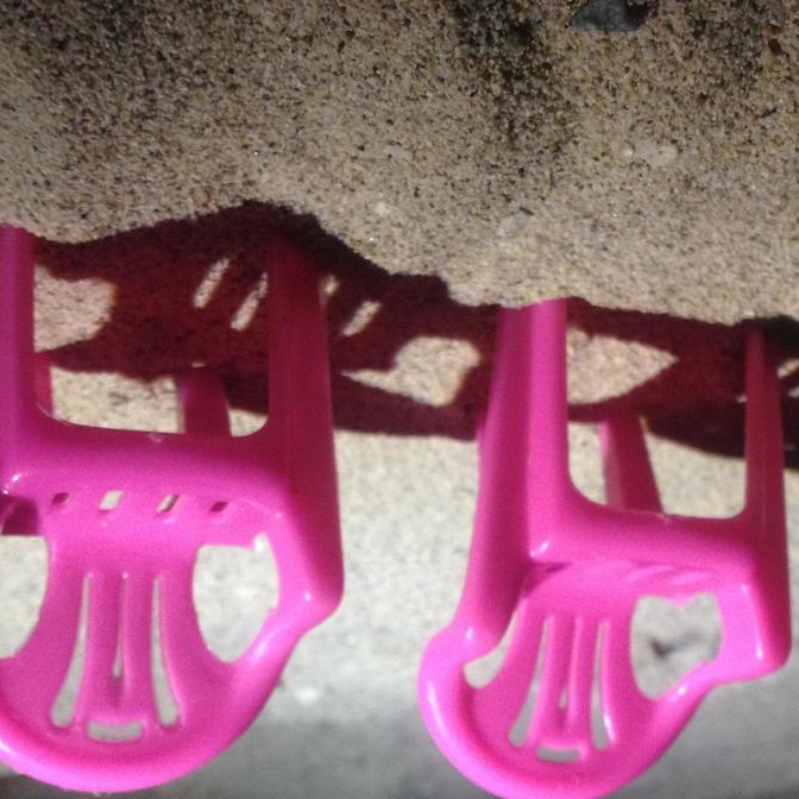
the bright pink plastic seen at (123, 539) depth:
18.0 cm
